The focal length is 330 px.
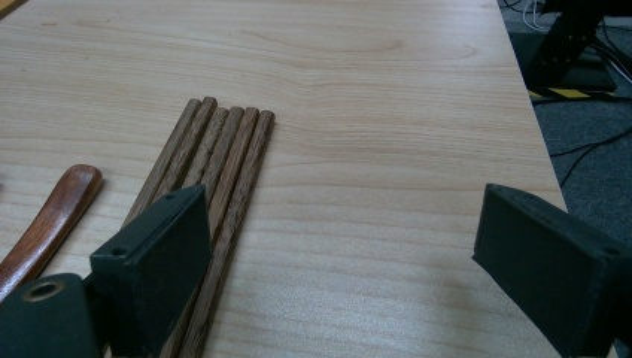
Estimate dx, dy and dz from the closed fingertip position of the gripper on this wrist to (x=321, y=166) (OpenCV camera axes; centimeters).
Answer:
(-0.6, -1.2, 2.7)

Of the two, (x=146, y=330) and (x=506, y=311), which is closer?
(x=146, y=330)

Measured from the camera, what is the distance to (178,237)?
7.2 centimetres

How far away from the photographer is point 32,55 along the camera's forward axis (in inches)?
7.66

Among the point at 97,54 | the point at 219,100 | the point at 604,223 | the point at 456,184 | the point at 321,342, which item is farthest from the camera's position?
the point at 604,223

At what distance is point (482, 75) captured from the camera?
0.173 metres

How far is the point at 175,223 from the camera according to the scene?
7.1 cm

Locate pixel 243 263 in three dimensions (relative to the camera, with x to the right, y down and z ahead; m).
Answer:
(-0.025, 0.030, 0.115)

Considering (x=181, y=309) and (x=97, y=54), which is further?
(x=97, y=54)

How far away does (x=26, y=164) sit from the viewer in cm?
14.5

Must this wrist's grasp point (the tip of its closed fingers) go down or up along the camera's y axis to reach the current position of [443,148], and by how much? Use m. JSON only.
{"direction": "up", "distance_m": 0.020}

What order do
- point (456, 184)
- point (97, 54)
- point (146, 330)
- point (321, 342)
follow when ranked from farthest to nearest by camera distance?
1. point (97, 54)
2. point (456, 184)
3. point (321, 342)
4. point (146, 330)

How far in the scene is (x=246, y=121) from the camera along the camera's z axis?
0.483 ft

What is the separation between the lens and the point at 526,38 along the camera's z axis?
117.0 cm

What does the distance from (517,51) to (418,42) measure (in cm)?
119.9

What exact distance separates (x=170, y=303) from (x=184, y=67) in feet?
0.499

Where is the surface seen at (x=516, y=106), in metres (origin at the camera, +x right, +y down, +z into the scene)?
(0.100, -0.036, 0.159)

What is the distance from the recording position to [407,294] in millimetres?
108

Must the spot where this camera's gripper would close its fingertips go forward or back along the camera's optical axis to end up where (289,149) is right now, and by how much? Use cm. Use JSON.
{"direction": "forward", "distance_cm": 3.3}

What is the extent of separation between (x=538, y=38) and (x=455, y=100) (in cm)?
134.2

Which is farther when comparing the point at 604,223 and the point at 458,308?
the point at 604,223

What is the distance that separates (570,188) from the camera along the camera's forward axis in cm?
84.0

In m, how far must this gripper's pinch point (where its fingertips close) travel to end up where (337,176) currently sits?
0.025

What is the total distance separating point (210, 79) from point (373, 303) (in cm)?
14.0

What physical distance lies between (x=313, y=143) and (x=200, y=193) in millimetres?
73

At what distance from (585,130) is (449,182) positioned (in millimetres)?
1112

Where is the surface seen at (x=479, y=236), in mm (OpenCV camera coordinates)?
(47, 16, 91)
